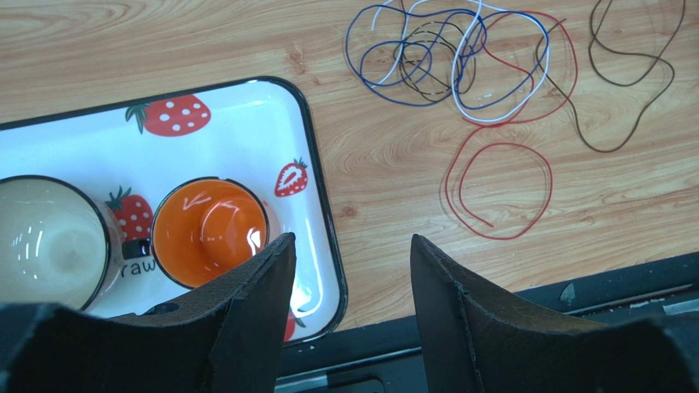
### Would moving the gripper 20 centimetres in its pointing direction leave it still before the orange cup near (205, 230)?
No

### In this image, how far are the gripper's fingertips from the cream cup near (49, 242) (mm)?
Estimated at 338 millimetres.

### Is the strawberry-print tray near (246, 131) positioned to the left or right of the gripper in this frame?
The strawberry-print tray near (246, 131)? left.

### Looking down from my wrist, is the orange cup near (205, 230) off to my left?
Yes

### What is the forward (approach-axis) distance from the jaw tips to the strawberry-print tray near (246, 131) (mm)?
204 millimetres from the fingertips.

